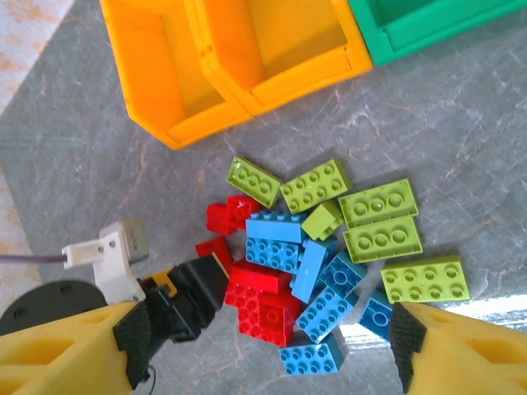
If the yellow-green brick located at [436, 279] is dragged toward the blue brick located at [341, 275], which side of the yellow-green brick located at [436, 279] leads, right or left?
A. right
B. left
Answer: B.
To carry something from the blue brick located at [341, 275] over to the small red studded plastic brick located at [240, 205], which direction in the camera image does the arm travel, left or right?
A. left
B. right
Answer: A.
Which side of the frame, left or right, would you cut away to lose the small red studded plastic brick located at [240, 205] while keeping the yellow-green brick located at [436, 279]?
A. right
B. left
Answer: B.
